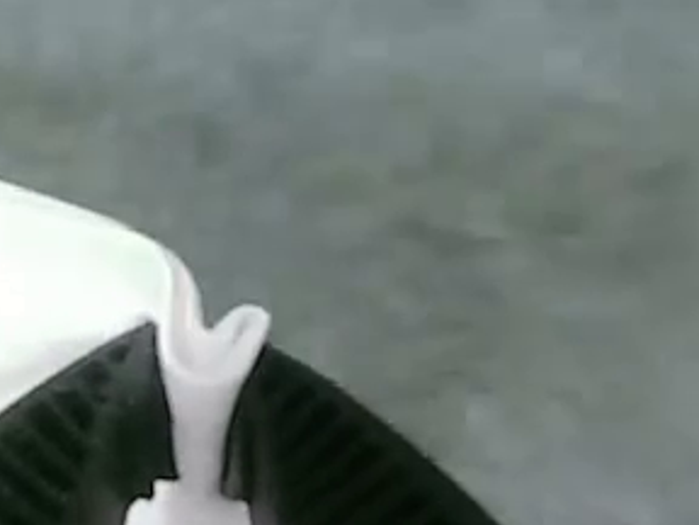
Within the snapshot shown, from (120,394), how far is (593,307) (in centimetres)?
9.1

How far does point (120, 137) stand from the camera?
0.16m

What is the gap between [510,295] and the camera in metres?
0.18

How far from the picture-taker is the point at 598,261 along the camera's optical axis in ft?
0.59

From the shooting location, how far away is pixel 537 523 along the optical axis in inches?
7.70

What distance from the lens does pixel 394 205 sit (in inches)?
6.78

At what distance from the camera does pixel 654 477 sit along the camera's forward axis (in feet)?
0.64

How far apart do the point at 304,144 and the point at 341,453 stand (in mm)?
67

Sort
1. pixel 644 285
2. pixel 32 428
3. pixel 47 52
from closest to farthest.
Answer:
pixel 32 428
pixel 47 52
pixel 644 285

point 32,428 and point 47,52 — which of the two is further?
point 47,52

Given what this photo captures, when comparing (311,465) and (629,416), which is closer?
(311,465)

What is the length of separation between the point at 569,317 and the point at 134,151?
7.5 cm

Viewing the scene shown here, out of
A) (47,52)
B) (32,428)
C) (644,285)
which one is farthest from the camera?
(644,285)

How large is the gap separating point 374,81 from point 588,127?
0.03 metres

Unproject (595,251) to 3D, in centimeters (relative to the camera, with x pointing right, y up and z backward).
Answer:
(3.9, 0.2, -17.9)

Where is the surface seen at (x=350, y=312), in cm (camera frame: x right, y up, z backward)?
(0.0, -0.8, -17.8)

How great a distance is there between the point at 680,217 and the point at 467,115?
38mm

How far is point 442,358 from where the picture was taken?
0.18 metres

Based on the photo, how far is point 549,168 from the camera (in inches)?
6.79

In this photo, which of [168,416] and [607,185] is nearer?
[168,416]

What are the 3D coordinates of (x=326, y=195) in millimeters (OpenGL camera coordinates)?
(-4, 10, -171)

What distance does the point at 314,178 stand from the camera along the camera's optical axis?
16.9cm
